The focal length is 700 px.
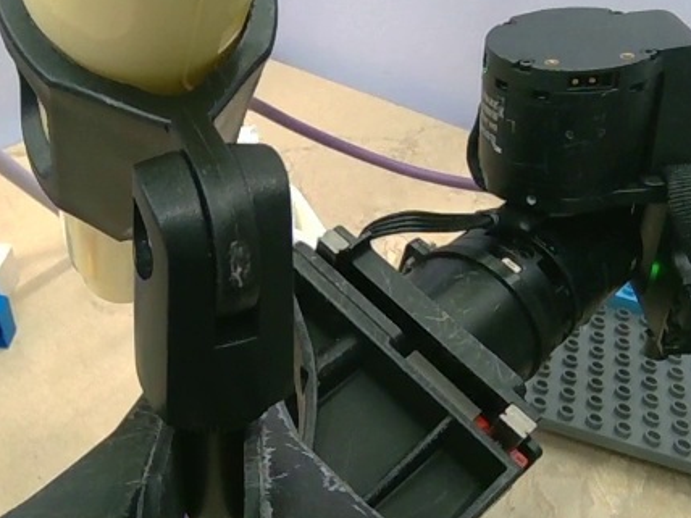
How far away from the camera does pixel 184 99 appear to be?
0.304ft

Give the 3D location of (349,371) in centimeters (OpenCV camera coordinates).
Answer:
(0.1, 3.5, 21.7)

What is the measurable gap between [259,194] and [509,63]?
168 millimetres

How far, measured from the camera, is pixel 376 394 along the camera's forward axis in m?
0.215

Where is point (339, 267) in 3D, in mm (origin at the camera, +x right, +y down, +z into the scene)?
(-3, 3, 230)

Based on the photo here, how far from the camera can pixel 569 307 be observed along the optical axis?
0.260 m

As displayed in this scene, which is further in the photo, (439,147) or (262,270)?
(439,147)

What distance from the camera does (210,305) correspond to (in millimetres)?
85

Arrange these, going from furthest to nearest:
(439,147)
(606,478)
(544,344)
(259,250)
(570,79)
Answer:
(439,147)
(606,478)
(544,344)
(570,79)
(259,250)

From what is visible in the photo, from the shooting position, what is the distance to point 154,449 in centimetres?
9.7

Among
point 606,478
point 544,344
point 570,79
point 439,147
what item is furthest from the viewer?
point 439,147

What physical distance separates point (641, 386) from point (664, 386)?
0.015 metres

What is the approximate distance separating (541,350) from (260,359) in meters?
0.179

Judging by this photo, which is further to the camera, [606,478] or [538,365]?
[606,478]

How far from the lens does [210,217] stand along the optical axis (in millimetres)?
81

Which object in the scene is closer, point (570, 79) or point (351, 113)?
point (570, 79)

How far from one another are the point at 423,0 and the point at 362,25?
0.085 m

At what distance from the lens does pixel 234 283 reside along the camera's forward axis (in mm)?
85

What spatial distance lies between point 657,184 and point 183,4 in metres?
0.209

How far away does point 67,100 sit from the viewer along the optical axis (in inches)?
3.62

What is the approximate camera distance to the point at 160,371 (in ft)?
0.298

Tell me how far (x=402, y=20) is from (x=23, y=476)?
24.27 inches

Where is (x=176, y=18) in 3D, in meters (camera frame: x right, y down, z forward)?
(-0.022, -0.030, 0.087)
